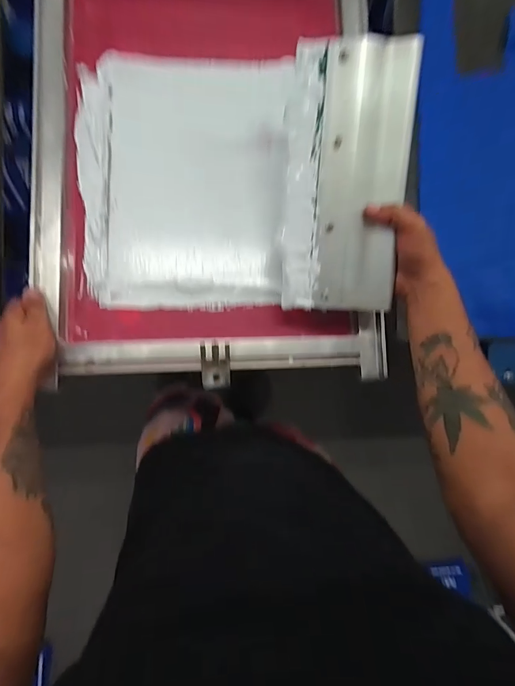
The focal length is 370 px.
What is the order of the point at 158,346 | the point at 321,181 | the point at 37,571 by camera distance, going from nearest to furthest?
the point at 37,571
the point at 321,181
the point at 158,346

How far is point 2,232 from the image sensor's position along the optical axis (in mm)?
544

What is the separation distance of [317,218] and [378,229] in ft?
0.247

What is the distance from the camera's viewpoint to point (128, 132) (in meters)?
0.526

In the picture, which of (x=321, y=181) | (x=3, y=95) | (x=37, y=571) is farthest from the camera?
(x=3, y=95)

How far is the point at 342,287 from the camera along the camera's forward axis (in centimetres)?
46.2

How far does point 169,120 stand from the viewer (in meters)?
0.536

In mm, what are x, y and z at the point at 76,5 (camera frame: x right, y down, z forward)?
(-262, -490, 530)

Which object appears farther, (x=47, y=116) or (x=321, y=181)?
(x=47, y=116)

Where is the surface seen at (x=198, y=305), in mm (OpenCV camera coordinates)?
(-85, -53, 523)

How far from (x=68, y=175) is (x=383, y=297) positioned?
0.458m

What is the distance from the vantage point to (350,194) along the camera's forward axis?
437mm

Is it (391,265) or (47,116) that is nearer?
(391,265)

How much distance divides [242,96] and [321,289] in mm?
326

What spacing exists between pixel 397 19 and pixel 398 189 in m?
0.364

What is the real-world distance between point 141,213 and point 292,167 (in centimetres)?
22.5

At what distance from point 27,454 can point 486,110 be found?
832mm

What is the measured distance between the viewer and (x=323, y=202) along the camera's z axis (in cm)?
44.8

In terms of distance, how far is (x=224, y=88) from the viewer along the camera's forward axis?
1.790 feet

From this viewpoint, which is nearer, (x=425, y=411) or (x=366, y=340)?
(x=425, y=411)

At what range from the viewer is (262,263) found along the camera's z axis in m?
0.534

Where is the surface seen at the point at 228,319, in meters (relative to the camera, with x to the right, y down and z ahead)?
(-0.041, -0.034, 0.526)

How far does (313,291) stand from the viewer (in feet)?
1.553
